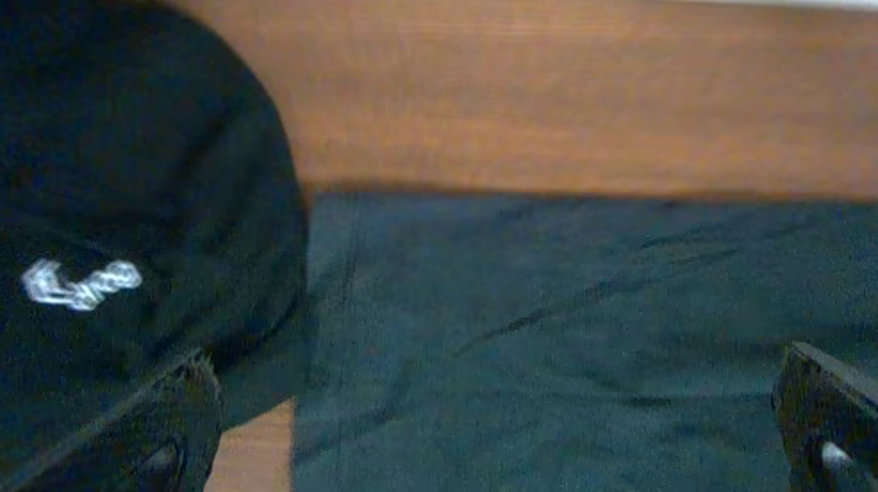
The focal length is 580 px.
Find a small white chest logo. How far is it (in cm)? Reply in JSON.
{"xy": [49, 287], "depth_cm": 26.2}
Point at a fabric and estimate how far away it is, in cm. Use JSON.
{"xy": [554, 334], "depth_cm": 29.7}
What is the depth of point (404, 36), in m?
0.32
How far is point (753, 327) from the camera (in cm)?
30.4
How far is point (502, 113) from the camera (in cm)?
31.9
